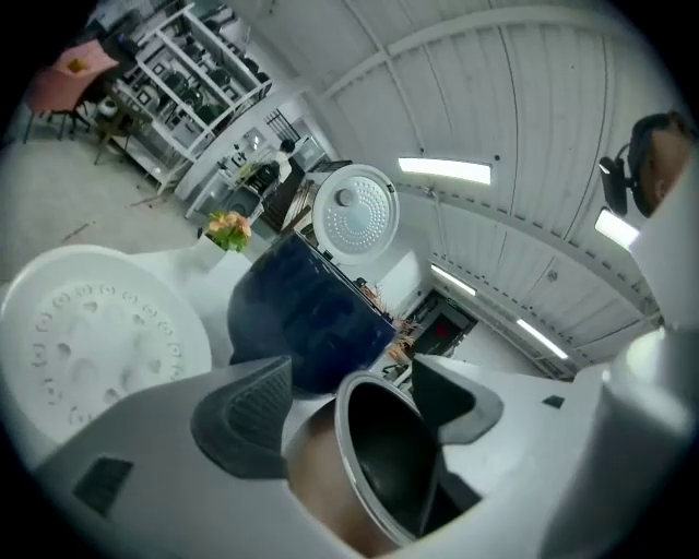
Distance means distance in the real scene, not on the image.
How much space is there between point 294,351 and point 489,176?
1.833 meters

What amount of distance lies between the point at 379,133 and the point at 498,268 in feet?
9.765

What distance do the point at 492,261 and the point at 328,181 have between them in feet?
10.513

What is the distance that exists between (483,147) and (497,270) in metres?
2.126

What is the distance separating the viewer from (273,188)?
5.754 ft

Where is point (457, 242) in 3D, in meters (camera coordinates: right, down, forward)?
(1.999, -0.672, 2.844)

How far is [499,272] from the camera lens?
2.379m

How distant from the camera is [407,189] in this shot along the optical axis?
8.641 feet

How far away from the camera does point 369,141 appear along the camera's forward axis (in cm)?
234.3

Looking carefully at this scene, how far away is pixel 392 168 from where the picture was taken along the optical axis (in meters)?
2.573

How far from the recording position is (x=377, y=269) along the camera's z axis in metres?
3.718

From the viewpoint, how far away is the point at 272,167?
1.590m

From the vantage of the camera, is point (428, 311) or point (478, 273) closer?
point (478, 273)

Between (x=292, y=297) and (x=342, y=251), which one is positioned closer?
(x=292, y=297)

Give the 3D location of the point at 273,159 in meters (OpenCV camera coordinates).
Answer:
(-0.923, -1.367, 1.561)

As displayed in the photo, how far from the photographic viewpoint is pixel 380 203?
1.424 ft

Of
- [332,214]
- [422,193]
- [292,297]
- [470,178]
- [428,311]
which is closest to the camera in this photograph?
[292,297]
